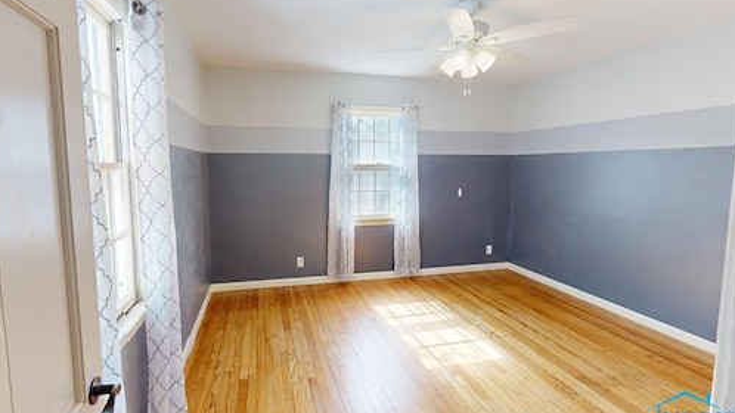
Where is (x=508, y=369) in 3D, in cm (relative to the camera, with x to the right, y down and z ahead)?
(91, 107, 246)

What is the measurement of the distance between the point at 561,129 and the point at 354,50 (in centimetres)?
237

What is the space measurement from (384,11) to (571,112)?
2.50 m

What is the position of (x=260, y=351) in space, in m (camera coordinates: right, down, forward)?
(-0.78, 1.04, 2.56)

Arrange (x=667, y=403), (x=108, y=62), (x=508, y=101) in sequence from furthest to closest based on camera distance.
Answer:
1. (x=508, y=101)
2. (x=667, y=403)
3. (x=108, y=62)

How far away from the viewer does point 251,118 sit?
11.9 feet

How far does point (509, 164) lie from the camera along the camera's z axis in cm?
465

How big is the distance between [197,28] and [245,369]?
7.96ft

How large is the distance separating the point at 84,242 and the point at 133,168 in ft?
3.24

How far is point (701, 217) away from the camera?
9.19ft

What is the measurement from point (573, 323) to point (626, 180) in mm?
1328

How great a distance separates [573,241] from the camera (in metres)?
3.80

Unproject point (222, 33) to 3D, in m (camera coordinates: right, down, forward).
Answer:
(-1.11, -1.31, 2.60)

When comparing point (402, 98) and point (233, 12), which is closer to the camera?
point (233, 12)

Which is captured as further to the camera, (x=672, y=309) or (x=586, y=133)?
(x=586, y=133)

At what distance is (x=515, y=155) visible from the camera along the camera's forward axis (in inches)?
181

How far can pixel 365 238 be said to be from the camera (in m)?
4.20

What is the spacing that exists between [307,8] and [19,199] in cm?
212

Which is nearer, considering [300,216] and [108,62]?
[108,62]

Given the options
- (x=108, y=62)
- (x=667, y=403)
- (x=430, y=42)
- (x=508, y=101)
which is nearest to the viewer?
(x=108, y=62)

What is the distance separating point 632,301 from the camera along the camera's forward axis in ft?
10.8

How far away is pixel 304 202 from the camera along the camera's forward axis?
391 cm

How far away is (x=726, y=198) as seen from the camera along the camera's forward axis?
2.68 m
